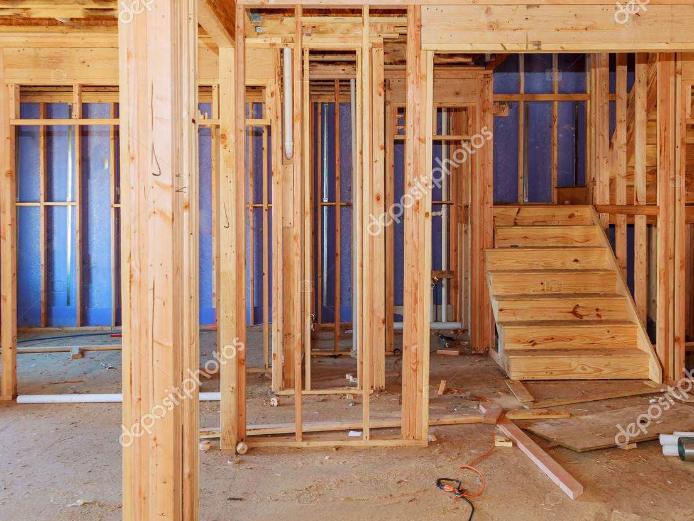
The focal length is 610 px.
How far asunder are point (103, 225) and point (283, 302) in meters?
4.45

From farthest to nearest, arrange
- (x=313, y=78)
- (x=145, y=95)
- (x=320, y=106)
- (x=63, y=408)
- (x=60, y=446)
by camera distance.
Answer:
(x=320, y=106) > (x=313, y=78) > (x=63, y=408) > (x=60, y=446) > (x=145, y=95)

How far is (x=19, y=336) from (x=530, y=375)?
21.9ft

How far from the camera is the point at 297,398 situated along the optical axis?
4.03m

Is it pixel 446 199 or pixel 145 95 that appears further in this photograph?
pixel 446 199

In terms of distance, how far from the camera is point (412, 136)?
4.08 metres

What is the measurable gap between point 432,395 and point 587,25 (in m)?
3.21

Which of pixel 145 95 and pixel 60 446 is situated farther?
pixel 60 446

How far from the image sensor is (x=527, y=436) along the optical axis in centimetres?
416

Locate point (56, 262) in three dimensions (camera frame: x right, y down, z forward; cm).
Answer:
(-416, 2, 904)

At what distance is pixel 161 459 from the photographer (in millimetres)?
2618

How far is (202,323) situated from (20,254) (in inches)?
109

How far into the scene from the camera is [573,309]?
610cm

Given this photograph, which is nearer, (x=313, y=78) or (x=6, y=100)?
(x=6, y=100)

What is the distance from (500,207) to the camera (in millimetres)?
7017

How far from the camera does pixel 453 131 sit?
26.6 feet

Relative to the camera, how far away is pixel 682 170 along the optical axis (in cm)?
536

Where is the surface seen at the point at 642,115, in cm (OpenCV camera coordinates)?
(300, -147, 610)

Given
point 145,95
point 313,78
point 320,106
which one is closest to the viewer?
point 145,95

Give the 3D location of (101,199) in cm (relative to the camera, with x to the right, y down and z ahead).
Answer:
(-356, -88, 913)

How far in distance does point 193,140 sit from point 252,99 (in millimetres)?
5888

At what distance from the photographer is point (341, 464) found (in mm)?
3905

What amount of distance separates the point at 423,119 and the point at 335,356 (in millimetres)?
3657
